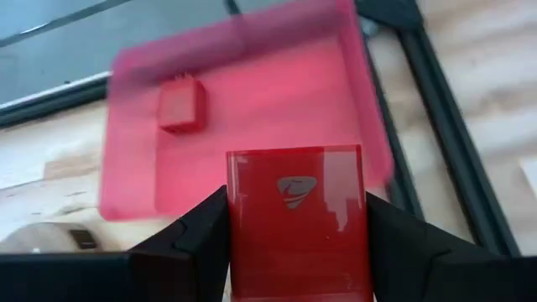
- gripper advance to level with the red tray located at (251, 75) (millimeters): 242
- TCP lateral offset to the red tray (millimeters; positive means right): -32
- depth reading for the flat red rectangle (millimeters): 85
